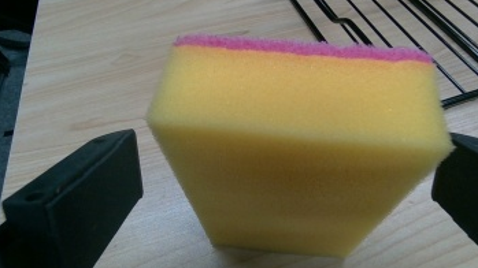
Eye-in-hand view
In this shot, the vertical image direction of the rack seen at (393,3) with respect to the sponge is up.
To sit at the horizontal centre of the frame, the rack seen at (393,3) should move left.
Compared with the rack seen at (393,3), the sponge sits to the left in the photo.
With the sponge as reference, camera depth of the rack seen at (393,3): farther.
